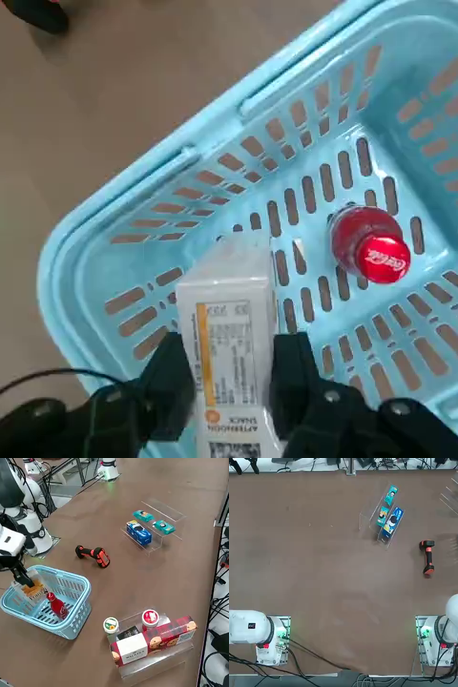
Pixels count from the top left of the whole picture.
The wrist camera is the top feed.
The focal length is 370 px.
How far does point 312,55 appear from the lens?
195 mm

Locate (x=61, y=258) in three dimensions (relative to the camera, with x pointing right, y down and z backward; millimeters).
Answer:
(-103, 18, -238)

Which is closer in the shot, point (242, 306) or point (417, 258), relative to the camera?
point (242, 306)

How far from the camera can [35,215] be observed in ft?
1.479

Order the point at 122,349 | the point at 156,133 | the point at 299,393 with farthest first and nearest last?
1. the point at 156,133
2. the point at 122,349
3. the point at 299,393

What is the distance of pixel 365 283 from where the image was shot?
0.367 m

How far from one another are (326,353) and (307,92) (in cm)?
24.6

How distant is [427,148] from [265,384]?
0.882 feet

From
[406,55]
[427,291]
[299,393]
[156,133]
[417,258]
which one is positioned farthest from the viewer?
[156,133]

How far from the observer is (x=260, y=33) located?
0.375m

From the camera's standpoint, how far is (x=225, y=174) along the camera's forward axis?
281 mm

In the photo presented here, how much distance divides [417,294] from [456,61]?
20.6 cm

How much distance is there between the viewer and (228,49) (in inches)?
15.09

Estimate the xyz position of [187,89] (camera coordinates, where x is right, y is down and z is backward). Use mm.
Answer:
(-43, -148, -397)

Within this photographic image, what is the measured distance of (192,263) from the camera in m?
0.404

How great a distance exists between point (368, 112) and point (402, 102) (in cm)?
4.5

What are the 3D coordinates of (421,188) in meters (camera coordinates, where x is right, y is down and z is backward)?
(0.187, -0.039, -0.343)

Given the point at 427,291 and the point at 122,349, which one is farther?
the point at 427,291

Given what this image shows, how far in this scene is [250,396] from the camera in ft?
0.413

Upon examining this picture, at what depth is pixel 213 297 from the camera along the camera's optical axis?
124 millimetres

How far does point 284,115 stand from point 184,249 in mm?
208

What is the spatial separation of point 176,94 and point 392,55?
23.4 cm

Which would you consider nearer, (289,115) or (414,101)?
(289,115)
